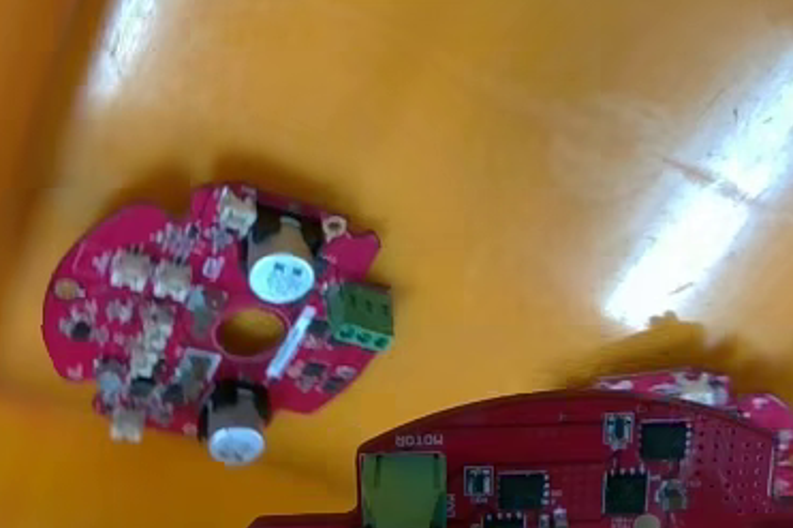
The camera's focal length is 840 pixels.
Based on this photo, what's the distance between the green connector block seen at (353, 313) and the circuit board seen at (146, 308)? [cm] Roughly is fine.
~5 cm.
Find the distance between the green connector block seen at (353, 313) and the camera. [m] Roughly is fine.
~0.22 m.
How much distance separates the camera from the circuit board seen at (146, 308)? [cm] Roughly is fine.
~22 cm.
